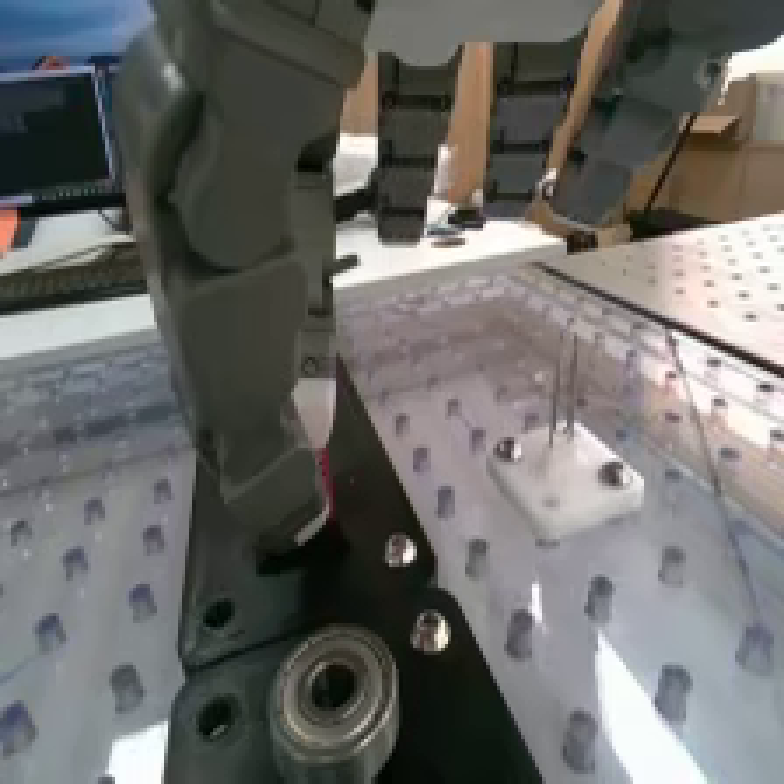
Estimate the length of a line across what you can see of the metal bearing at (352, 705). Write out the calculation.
Physical size ≈ 2.3 cm
Opposite edges: (271, 705), (397, 705)
Size in the image = 397 − 271 = 126 px
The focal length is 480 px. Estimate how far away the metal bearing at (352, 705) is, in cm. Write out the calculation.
Distance = focal length × physical size ÷ size in the image = 480 × 2.3 ÷ 126 = 8.8 cm
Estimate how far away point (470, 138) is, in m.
2.592
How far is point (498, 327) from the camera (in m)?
0.295
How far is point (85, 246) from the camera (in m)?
1.003
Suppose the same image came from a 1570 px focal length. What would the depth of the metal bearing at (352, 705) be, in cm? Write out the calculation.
Distance = focal length × physical size ÷ size in the image = 1570 × 2.3 ÷ 126 = 28.7 cm
